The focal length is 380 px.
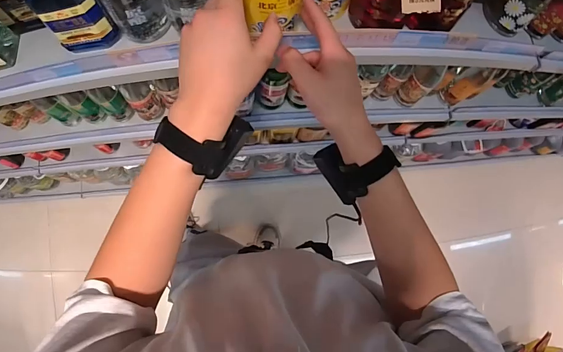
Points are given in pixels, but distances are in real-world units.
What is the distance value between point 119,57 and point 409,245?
406 millimetres

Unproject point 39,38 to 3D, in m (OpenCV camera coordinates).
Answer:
(-0.357, -0.213, 0.451)

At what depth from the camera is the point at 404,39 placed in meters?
0.464

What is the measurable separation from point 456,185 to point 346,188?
139.7cm

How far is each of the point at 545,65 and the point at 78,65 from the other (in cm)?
76.0

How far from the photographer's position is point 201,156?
0.335 m

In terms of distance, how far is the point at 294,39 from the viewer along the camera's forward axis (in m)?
0.448

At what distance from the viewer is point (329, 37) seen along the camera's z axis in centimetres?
37.1

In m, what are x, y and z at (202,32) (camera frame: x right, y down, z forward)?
(-0.068, -0.129, 0.314)

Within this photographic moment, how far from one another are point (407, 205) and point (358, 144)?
8.0cm

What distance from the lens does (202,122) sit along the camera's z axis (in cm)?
32.5

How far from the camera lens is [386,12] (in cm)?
42.9

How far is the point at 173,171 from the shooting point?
328 millimetres

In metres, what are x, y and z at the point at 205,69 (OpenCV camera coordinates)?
(-0.066, -0.096, 0.320)

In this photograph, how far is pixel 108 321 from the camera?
0.942 feet

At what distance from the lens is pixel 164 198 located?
33.1 cm
